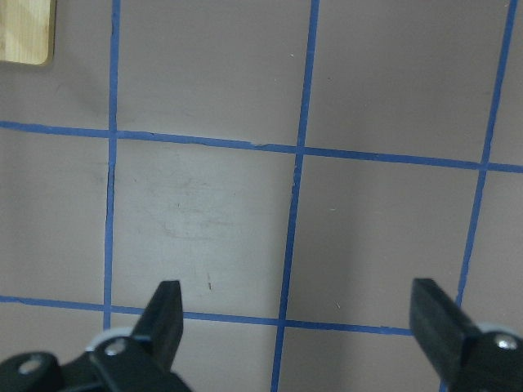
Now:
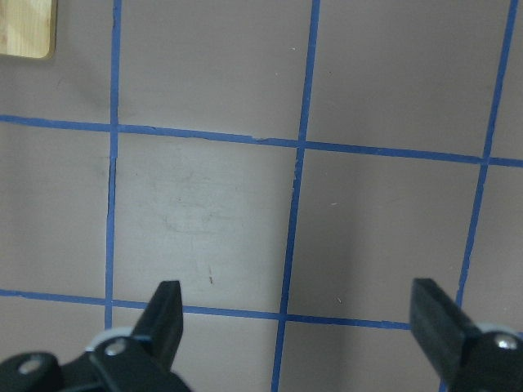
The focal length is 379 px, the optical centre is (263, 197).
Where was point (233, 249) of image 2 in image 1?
[232, 255]
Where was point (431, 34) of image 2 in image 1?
[429, 40]
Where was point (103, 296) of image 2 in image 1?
[101, 302]
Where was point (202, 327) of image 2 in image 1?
[200, 333]
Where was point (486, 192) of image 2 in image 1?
[485, 197]
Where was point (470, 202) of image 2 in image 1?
[469, 207]
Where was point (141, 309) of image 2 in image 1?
[140, 313]
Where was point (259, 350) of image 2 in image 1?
[258, 356]
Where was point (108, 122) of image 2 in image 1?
[106, 128]
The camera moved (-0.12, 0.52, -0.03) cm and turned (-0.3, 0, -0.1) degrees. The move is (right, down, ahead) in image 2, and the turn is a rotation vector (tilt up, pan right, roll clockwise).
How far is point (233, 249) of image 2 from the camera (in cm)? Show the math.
In image 1: (232, 255)
Lens distortion: small
Corrected for the turn = (232, 255) rotated by (0.3, 0, 0.1) degrees = (232, 253)
Parallax in y = 253 - 249 = 4 px, too small to triangulate
Estimated depth ~ 48.8 cm
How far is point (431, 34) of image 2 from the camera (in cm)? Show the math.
In image 1: (429, 40)
Lens distortion: small
Corrected for the turn = (429, 40) rotated by (0.3, 0, 0.1) degrees = (430, 38)
Parallax in y = 38 - 34 = 4 px, too small to triangulate
Estimated depth ~ 45.1 cm
